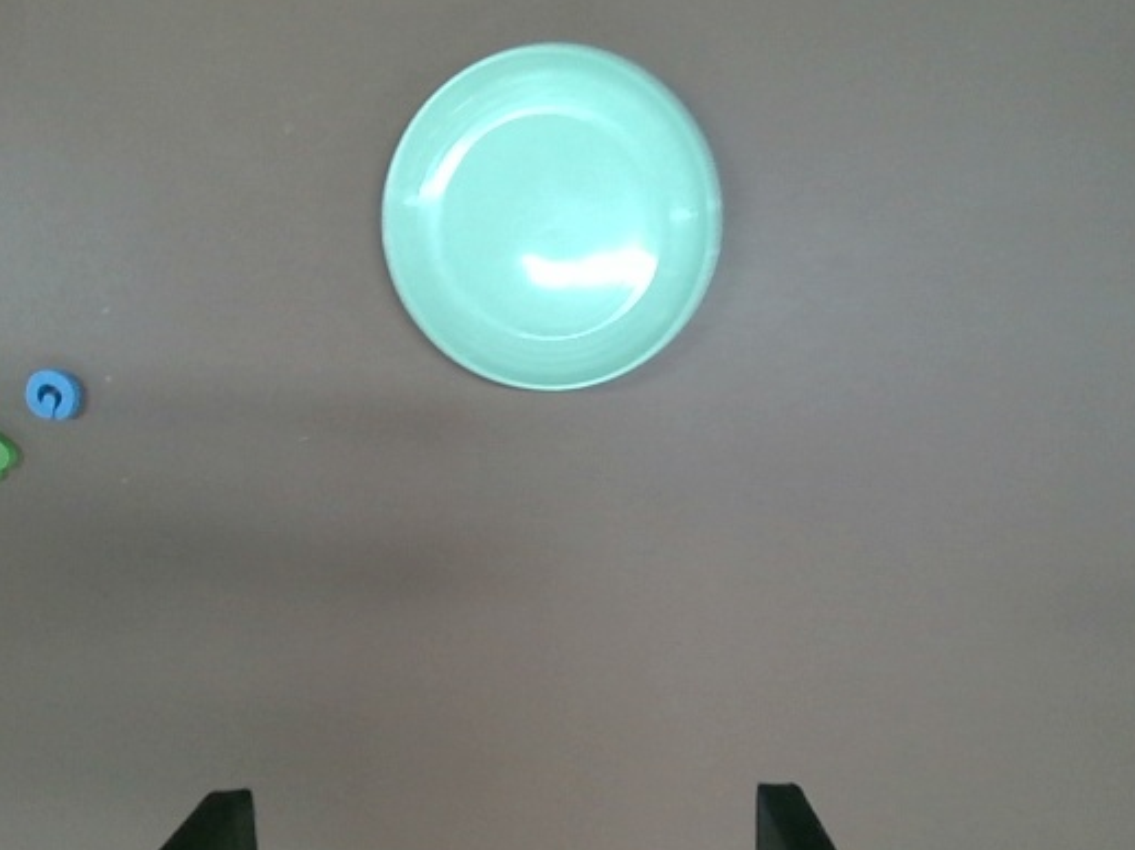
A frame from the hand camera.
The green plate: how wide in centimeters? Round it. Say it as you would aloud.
Twenty centimetres

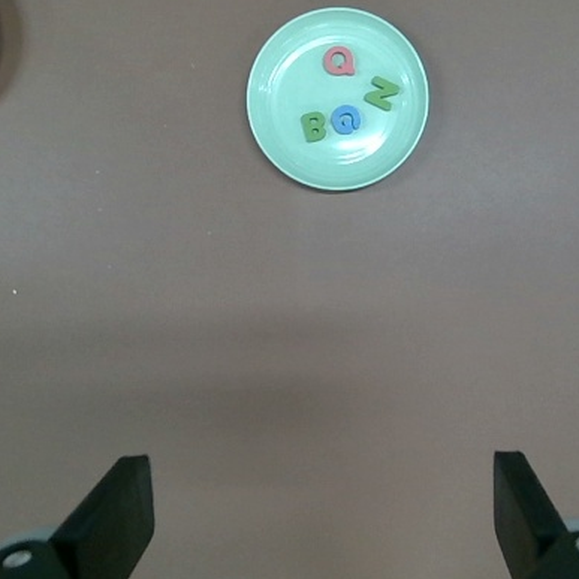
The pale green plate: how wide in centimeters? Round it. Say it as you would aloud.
Twenty centimetres

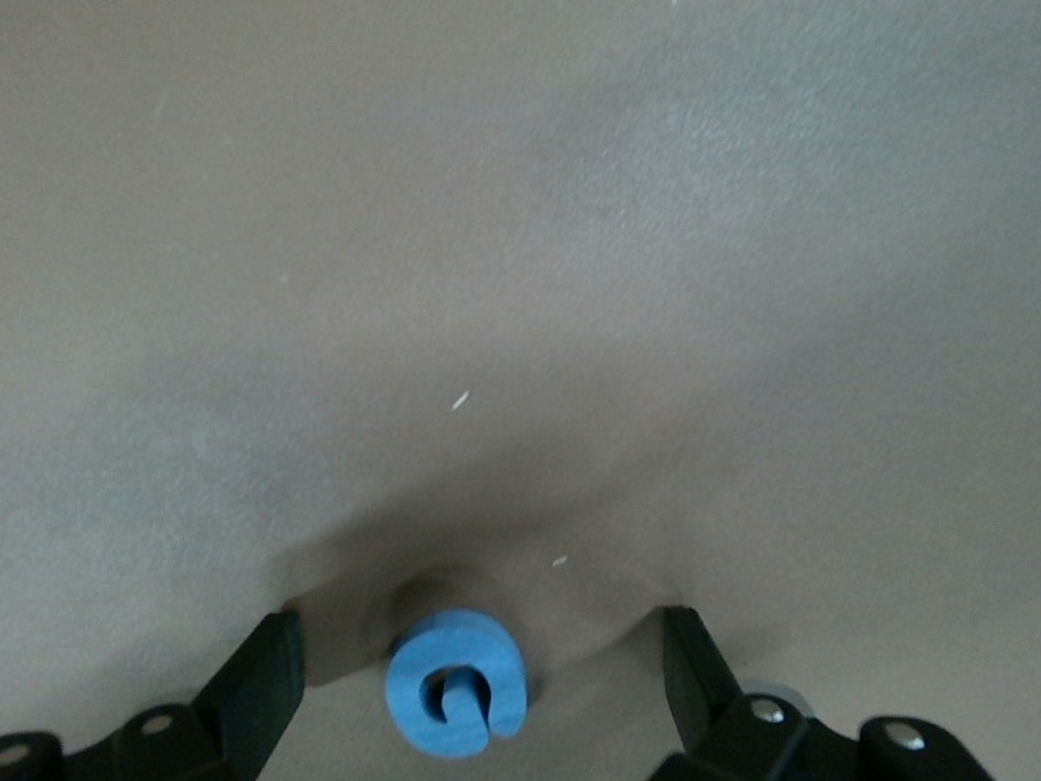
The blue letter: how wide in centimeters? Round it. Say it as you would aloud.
Three centimetres

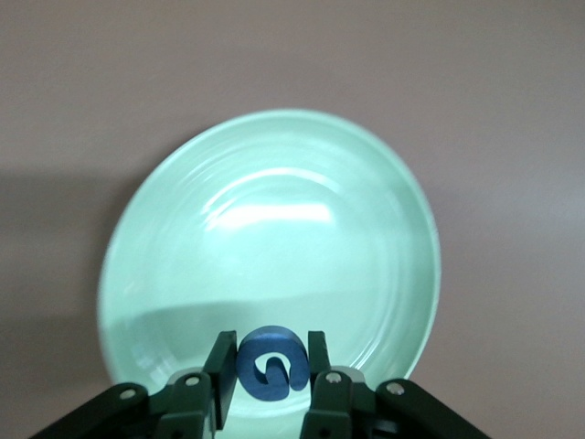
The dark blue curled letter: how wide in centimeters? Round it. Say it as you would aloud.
Three centimetres

